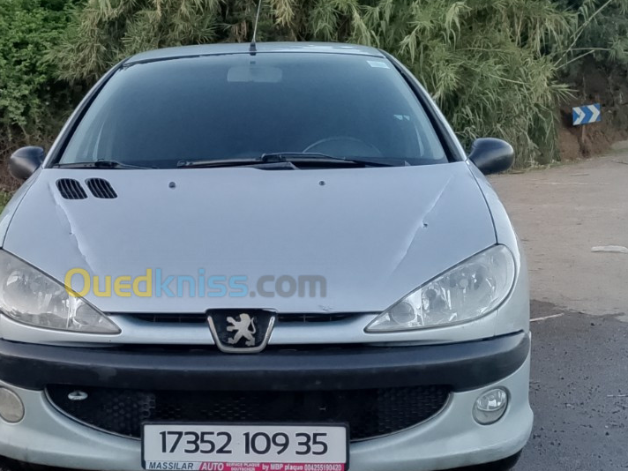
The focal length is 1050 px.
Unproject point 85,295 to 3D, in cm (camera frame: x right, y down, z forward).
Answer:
(-69, 18, 314)

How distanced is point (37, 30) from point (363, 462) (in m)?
9.51

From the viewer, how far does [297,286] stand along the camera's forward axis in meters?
3.13

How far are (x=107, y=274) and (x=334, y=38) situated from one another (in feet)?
30.6

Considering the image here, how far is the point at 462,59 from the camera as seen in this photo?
12609 millimetres

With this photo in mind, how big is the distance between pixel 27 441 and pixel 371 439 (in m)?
1.06

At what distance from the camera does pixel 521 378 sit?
3419mm

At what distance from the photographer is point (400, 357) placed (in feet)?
10.2

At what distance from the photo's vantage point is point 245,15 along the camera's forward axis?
486 inches

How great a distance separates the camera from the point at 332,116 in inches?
174

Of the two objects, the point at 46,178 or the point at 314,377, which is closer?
the point at 314,377

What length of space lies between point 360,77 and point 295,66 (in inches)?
11.5

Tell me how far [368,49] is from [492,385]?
2436 millimetres

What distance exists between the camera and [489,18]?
13.1 metres

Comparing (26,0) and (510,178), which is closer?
(26,0)

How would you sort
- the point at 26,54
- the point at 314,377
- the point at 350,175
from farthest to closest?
the point at 26,54, the point at 350,175, the point at 314,377

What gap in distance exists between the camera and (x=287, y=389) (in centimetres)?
300

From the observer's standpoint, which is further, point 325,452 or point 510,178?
point 510,178

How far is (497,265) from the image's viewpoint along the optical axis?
343 centimetres

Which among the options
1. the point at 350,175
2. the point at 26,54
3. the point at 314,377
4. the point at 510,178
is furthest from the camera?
the point at 510,178

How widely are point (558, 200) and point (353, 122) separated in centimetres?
1024

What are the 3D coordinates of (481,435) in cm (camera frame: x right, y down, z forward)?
(50, 61, 327)

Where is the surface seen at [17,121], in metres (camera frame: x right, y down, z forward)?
(-3.26, -1.26, 11.38)
